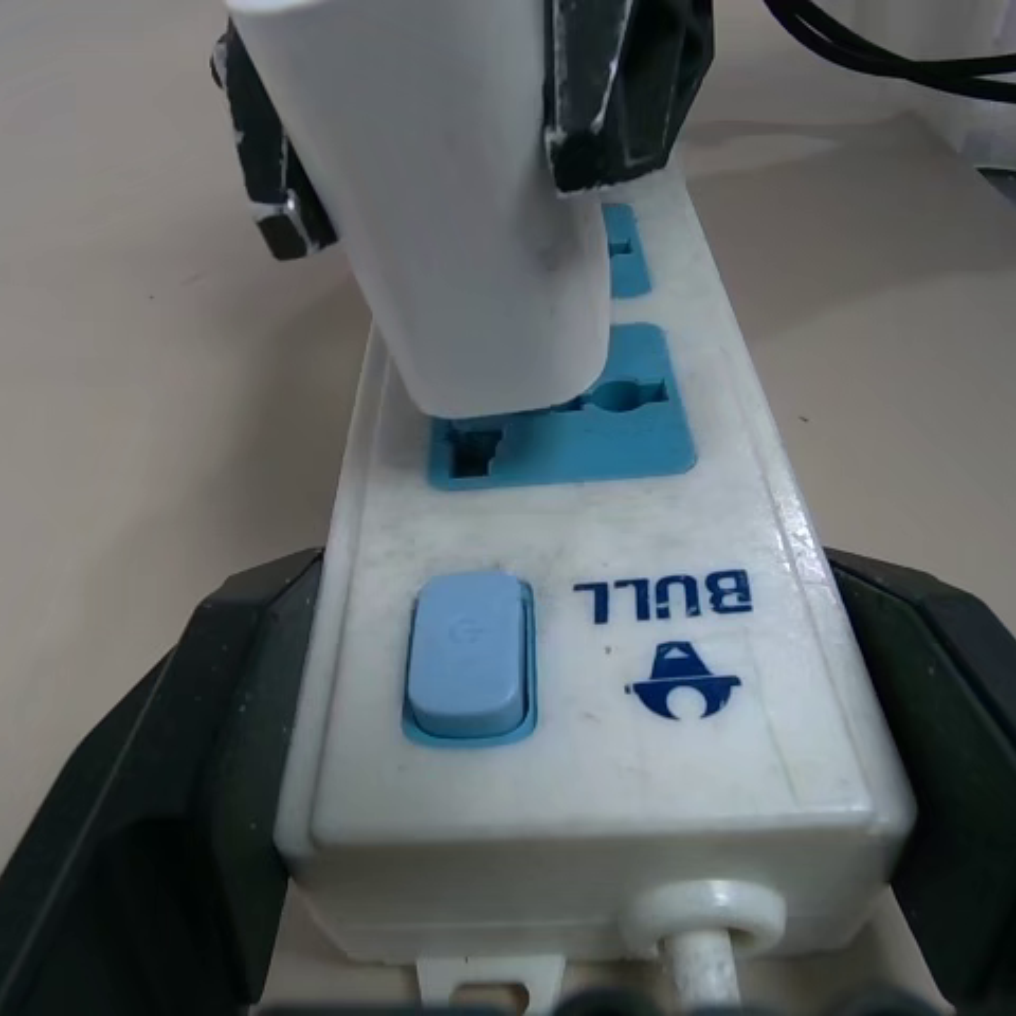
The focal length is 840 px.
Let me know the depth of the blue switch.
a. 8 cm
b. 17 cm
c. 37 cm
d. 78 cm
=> a
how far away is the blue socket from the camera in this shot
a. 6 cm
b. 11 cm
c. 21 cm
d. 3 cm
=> b
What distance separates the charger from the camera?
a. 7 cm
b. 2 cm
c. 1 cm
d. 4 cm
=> a
